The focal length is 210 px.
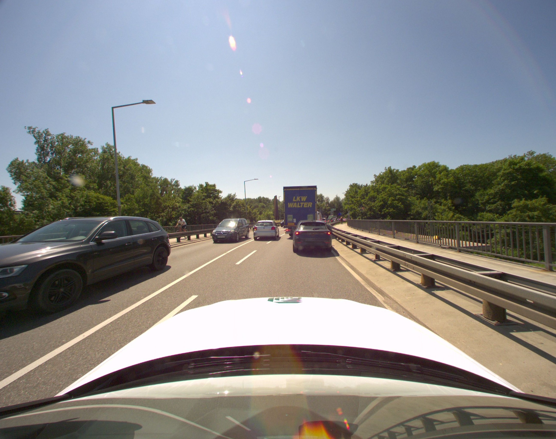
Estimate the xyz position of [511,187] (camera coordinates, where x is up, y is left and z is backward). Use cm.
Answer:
(706, -5234, -4751)

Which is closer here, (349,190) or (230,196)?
(230,196)

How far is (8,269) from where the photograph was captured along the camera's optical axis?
329 centimetres

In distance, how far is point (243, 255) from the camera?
8.51 meters

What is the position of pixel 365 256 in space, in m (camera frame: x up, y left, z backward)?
(-1.30, -2.93, -7.25)

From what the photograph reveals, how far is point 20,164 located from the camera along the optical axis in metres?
46.8

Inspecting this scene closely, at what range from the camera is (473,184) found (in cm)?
5721

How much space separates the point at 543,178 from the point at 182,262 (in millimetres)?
79103

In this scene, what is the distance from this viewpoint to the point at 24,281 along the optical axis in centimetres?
332

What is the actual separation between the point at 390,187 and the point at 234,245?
166 feet

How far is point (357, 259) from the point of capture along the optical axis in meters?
6.95

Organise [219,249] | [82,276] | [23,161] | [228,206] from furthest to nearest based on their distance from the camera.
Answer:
[23,161]
[228,206]
[219,249]
[82,276]

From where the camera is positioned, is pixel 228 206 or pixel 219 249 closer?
pixel 219 249

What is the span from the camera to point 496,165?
55.1 m

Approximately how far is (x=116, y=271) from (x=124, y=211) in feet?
140

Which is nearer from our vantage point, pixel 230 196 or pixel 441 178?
pixel 230 196

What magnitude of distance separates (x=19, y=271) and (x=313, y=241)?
7597 millimetres

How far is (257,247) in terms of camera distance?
1089cm

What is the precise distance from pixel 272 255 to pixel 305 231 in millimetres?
1662

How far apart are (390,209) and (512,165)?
3235 cm

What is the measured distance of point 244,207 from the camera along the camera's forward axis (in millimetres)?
39826

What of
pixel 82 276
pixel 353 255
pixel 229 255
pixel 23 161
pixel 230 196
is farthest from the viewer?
pixel 23 161

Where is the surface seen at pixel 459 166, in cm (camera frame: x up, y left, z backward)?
(1536, -5337, -6256)
